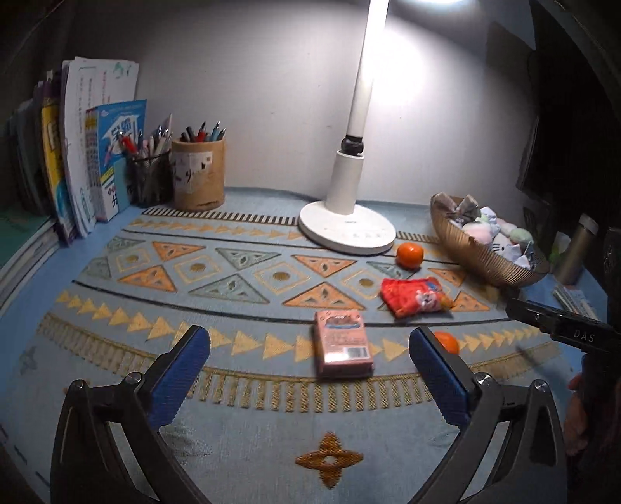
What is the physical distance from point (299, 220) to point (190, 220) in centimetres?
18.0

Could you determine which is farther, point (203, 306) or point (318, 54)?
point (318, 54)

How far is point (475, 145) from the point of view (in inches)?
15.04

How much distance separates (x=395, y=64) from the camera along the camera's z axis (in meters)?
0.307

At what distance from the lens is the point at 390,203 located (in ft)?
1.539

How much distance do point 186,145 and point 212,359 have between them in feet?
1.032

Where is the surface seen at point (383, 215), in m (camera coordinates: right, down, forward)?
(0.152, -0.087, 0.455)

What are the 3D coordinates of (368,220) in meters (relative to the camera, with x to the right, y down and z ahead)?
(0.104, -0.065, 0.393)

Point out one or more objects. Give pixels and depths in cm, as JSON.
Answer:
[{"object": "pink carton", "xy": [343, 343], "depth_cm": 18.0}, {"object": "bamboo pen cup", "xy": [198, 175], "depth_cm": 33.9}]

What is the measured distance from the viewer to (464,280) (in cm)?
31.5

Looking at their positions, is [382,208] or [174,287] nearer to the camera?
[174,287]

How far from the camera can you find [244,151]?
1.338ft

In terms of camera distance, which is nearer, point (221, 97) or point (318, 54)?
point (318, 54)

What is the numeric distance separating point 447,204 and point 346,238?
184 mm

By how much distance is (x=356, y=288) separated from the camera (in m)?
0.271

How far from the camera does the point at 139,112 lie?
0.311 meters

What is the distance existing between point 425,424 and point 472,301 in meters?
0.206

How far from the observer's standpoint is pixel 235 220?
0.367 meters
